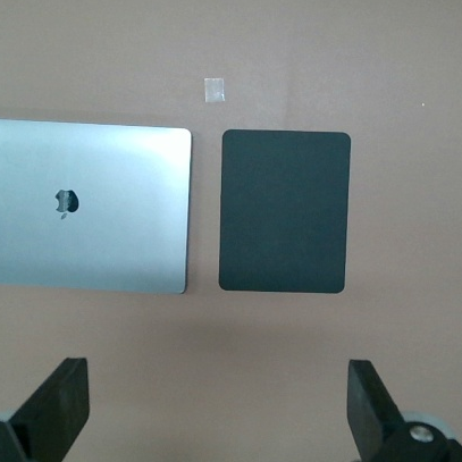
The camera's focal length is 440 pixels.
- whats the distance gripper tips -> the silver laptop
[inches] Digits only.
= 17.7
